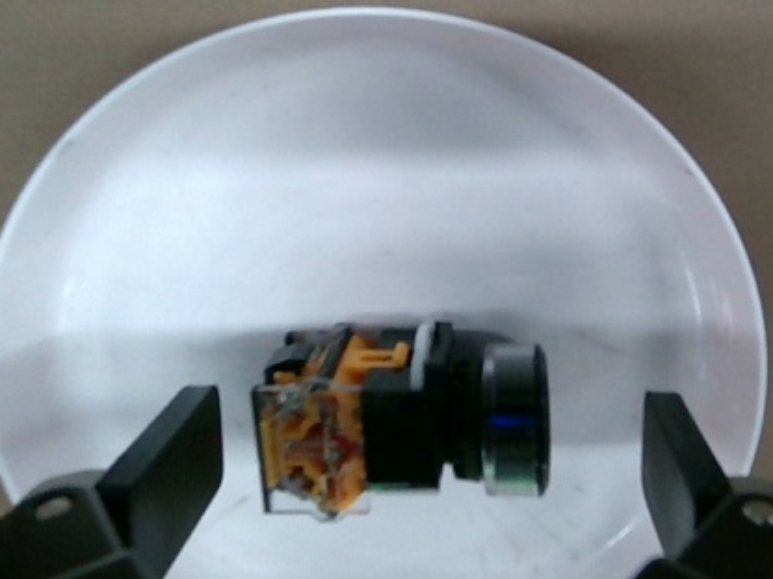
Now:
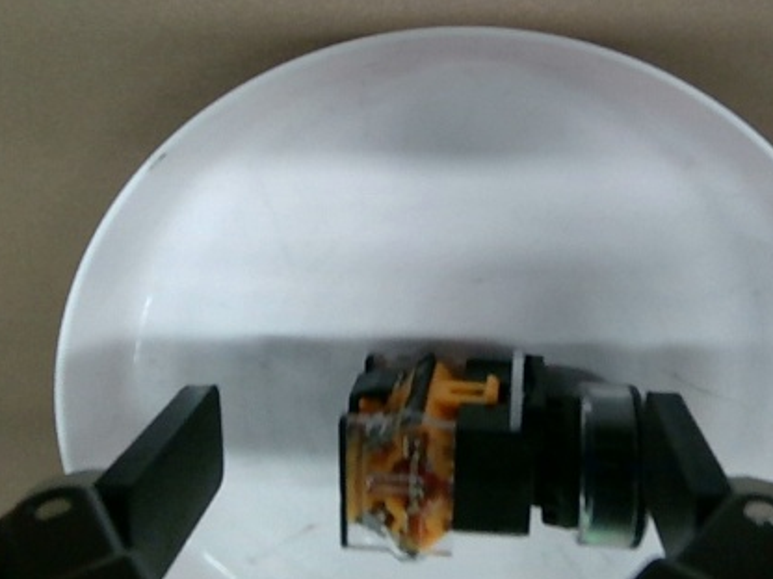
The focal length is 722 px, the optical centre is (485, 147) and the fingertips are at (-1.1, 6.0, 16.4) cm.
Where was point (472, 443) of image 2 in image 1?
[379, 404]
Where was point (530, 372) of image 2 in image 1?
[437, 336]
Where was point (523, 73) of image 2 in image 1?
[414, 52]
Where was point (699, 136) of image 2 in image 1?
[583, 106]
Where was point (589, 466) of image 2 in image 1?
[491, 420]
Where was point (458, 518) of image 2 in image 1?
[370, 477]
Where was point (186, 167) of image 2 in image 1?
[96, 155]
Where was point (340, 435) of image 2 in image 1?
[254, 405]
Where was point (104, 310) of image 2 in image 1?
[24, 303]
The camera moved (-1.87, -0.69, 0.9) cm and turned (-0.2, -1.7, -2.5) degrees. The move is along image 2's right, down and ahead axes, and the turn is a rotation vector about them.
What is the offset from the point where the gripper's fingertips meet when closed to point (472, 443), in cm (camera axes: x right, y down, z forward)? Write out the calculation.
Match in image 1: (379, 404)
Lens distortion: small
With the camera's turn undone = (379, 404) rotated by (0.2, 1.7, 2.5) degrees = (390, 396)
Shift in x = 390 − 472 = -82 px
Pixels from centre = 390 − 485 = -95 px
Depth = (focal length × move right − pixels from centre × move ahead) ÷ shift = (722 × (-1.87) − (-95) × 0.9) ÷ (-82) = (-1350.14 − (-85.5)) ÷ (-82) = -1264.64 ÷ (-82) = 15.4 cm
Right of the camera = (x − centre x) × depth ÷ focal length = (472 − 485) × 15.4 ÷ 722 = -0.3 cm
Down from the camera = (y − centre y) × depth ÷ focal length = (443 − 147) × 15.4 ÷ 722 = 6.3 cm
From the fingertips = (right, down, depth) − fingertips = (-0.3, 6.3, 15.4) − (-1.1, 6.0, 16.4) = (0.8, 0.3, -1.0) cm
Between the fingers? yes
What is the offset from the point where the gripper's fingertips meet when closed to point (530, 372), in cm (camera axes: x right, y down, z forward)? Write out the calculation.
Match in image 1: (437, 336)
Lens distortion: small
With the camera's turn undone = (437, 336) rotated by (0.2, 1.7, 2.5) degrees = (450, 331)
Shift in x = 450 − 530 = -80 px
Pixels from centre = 450 − 485 = -35 px
Depth = (focal length × move right − pixels from centre × move ahead) ÷ shift = (722 × (-1.87) − (-35) × 0.9) ÷ (-80) = (-1350.14 − (-31.5)) ÷ (-80) = -1318.64 ÷ (-80) = 16.5 cm
Right of the camera = (x − centre x) × depth ÷ focal length = (530 − 485) × 16.5 ÷ 722 = 1.0 cm
Down from the camera = (y − centre y) × depth ÷ focal length = (372 − 147) × 16.5 ÷ 722 = 5.1 cm
From the fingertips = (right, down, depth) − fingertips = (1.0, 5.1, 16.5) − (-1.1, 6.0, 16.4) = (2.1, -0.9, 0.1) cm
Between the fingers? maybe
